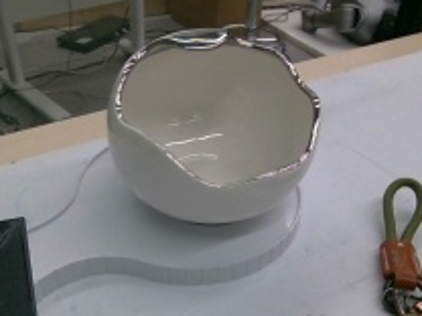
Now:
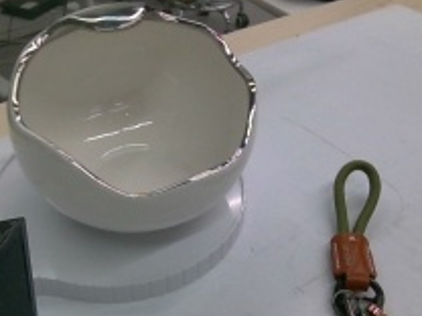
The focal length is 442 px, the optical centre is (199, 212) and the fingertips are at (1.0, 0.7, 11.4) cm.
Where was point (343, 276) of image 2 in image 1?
[392, 276]
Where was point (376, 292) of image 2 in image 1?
out of view
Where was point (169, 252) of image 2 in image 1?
[234, 244]
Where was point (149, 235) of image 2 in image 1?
[217, 228]
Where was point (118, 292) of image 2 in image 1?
[189, 275]
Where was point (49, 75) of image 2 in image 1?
[145, 85]
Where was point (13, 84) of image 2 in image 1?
[116, 89]
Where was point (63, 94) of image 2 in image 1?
[152, 102]
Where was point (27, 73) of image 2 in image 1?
[128, 81]
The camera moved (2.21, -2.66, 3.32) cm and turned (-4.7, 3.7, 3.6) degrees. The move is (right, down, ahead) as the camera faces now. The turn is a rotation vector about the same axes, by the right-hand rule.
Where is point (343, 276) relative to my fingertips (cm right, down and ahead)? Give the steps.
Match in image 1: (392, 276)
Lens distortion: small
With the camera's turn undone = (392, 276) rotated by (4.7, -3.7, -3.6) degrees = (360, 227)
Shift in y = 227 - 276 = -49 px
Pixels from centre = 227 - 212 = 15 px
Depth = (focal length * move down - pixels from centre * move ahead) / shift = (442 * (-2.66) - 15 * 3.32) / (-49) = (-1175.72 - 49.8) / (-49) = -1225.52 / (-49) = 25.0 cm
Right of the camera = (x - centre x) * depth / focal length = (343 - 199) * 25.0 / 442 = 8.1 cm
Down from the camera = (y - centre y) * depth / focal length = (276 - 212) * 25.0 / 442 = 3.6 cm
From the fingertips = (right, down, depth) - fingertips = (8.1, 3.6, 25.0) - (1.0, 0.7, 11.4) = (7.1, 2.9, 13.6) cm
Would closing now pinch that exact spot? no
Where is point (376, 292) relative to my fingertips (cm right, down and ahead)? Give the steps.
Match in image 1: out of view, so can't triangulate
Estimated depth ≈ 24.8 cm
Right of the camera = (x - centre x) * depth / focal length = (376 - 199) * 24.8 / 442 = 9.9 cm
Down from the camera = (y - centre y) * depth / focal length = (292 - 212) * 24.8 / 442 = 4.5 cm
From the fingertips = (right, down, depth) - fingertips = (9.9, 4.5, 24.8) - (1.0, 0.7, 11.4) = (8.9, 3.8, 13.4) cm
Would closing now pinch that exact spot? no
